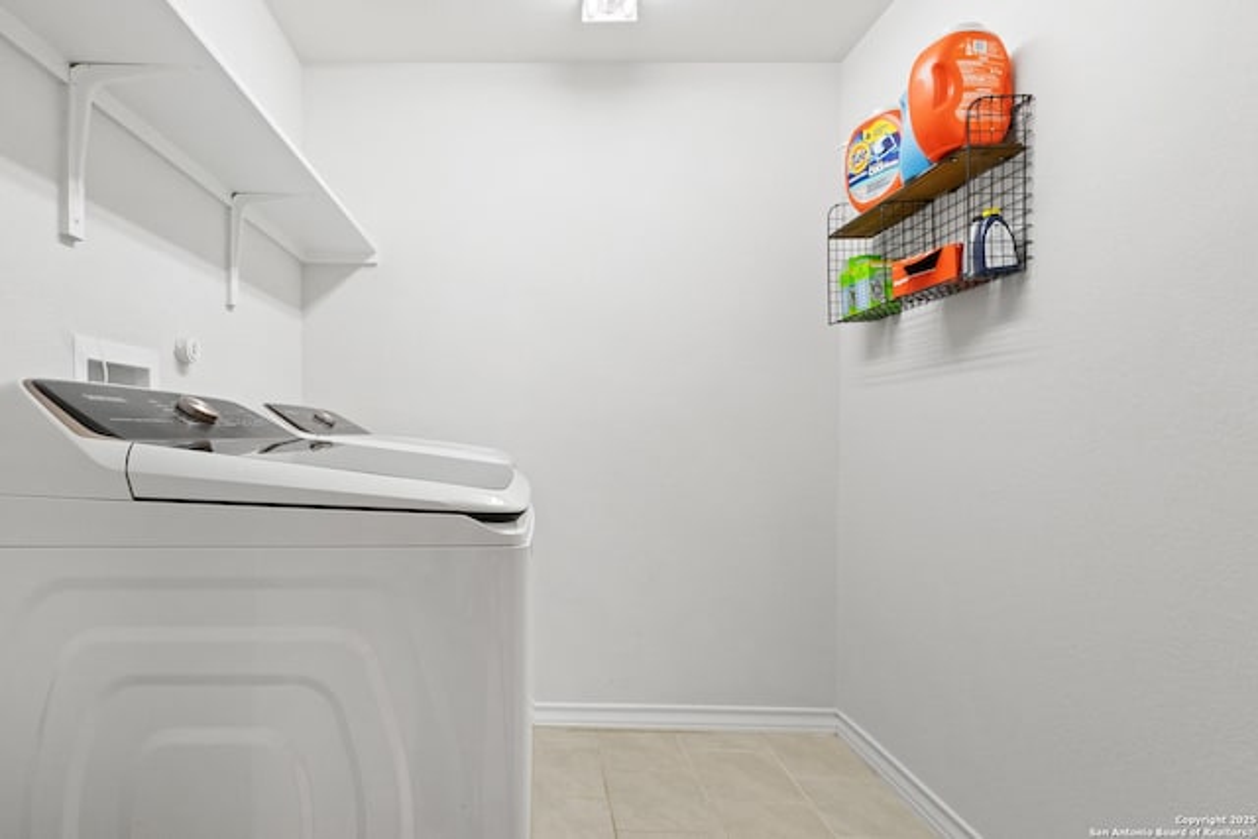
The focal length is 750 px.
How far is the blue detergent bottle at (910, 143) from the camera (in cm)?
189.4
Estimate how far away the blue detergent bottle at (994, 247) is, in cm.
166.4
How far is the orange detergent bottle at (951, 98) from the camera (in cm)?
167.7
